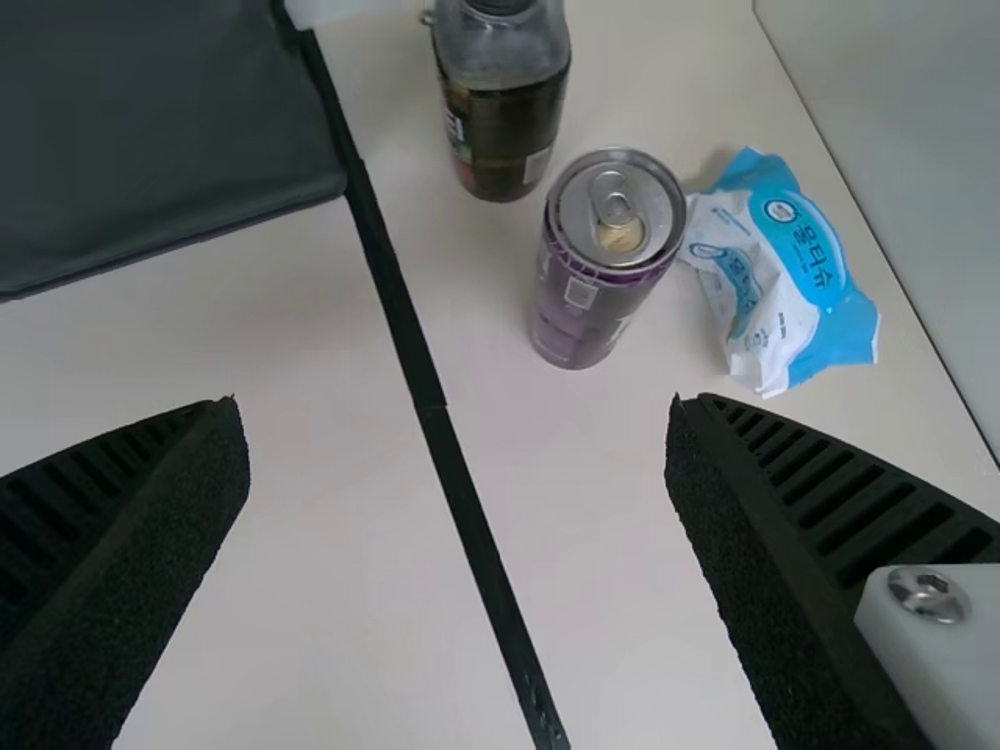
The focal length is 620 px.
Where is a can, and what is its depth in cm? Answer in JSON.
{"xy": [616, 210], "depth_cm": 24.0}
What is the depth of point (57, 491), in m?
0.083
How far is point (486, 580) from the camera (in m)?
0.352
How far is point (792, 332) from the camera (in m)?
0.330
